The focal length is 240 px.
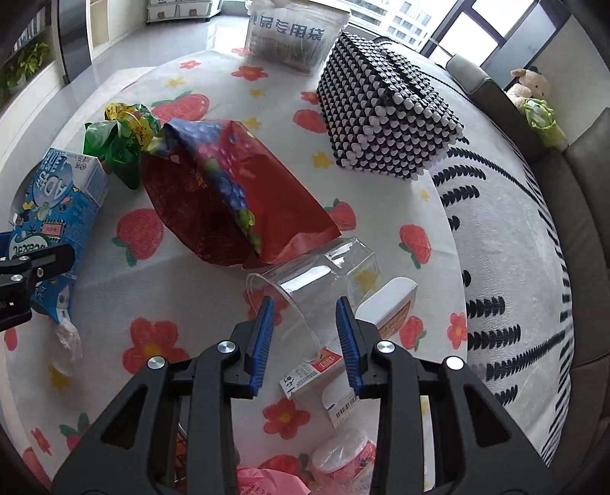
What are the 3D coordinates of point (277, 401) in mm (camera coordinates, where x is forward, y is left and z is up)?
(146, 20, -116)

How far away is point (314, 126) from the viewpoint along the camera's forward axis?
26.7 centimetres

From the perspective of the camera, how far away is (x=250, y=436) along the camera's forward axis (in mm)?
128

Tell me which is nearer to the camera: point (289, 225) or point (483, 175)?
point (289, 225)

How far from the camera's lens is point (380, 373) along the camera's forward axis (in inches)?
2.70

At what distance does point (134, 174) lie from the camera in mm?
151

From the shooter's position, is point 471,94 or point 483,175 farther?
point 471,94

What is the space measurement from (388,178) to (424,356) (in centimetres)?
20.9

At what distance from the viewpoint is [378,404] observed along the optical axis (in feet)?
0.54

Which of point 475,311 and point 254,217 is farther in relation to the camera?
point 475,311

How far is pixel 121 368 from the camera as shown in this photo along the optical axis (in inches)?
4.61

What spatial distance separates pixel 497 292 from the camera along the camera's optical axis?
9.74 inches

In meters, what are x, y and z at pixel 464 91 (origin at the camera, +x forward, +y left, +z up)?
(0.556, -0.571, 0.550)

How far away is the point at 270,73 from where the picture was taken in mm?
296

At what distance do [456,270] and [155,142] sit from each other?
0.32 m

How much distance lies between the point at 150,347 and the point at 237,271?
3.65 inches

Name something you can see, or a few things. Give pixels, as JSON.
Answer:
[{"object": "clear plastic cup", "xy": [309, 284]}]

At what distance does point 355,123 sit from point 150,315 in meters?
0.25
